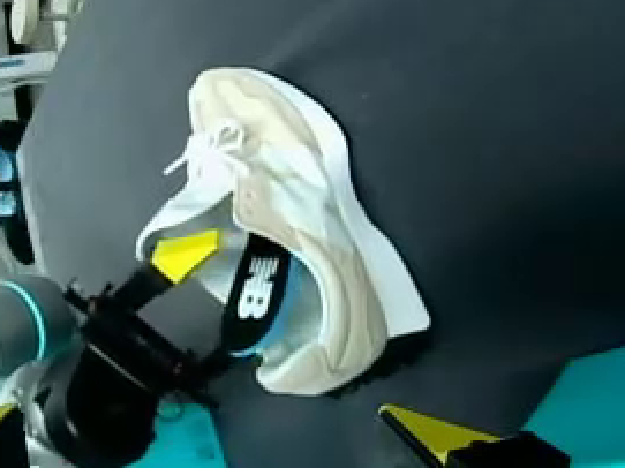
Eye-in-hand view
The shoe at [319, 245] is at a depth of 12.5 in.
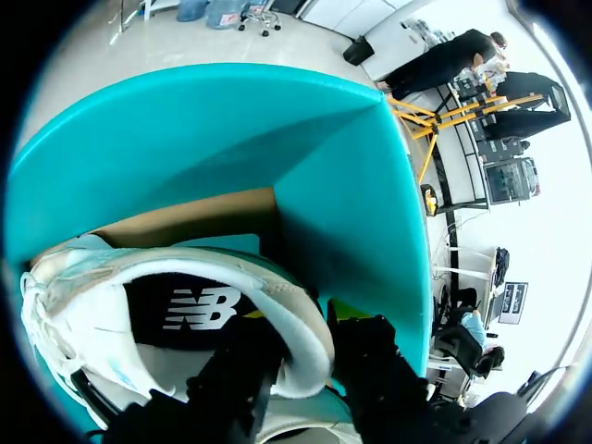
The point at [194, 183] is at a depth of 4.2 in.
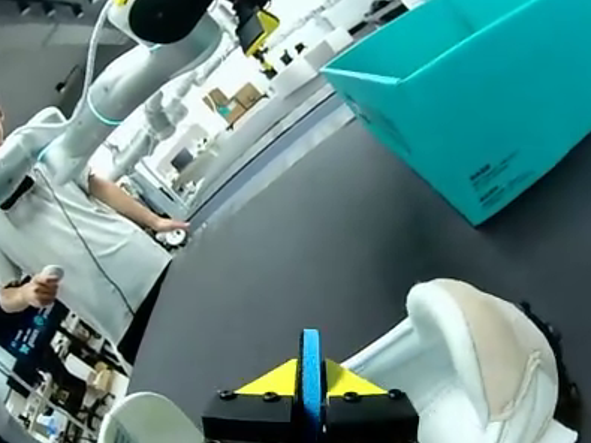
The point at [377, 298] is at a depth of 10.3 in.
